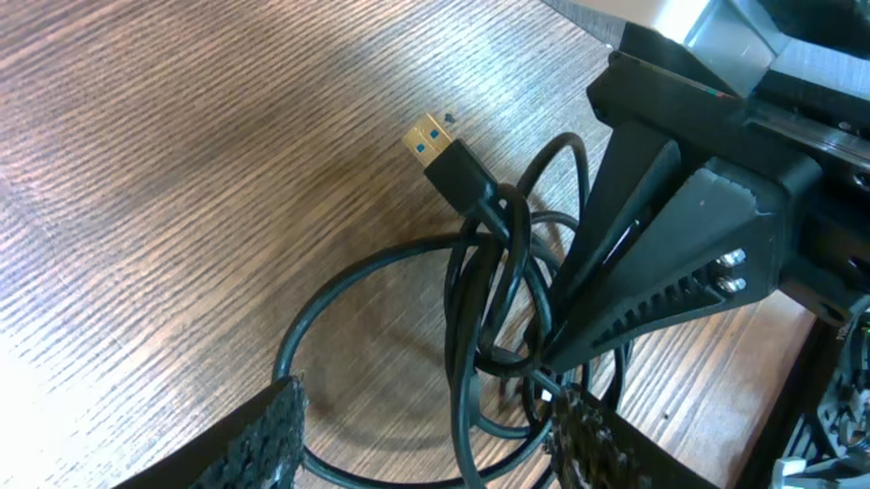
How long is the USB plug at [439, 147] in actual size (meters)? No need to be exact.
around 0.03 meters
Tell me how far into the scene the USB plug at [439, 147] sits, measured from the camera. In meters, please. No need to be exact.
around 0.13 meters
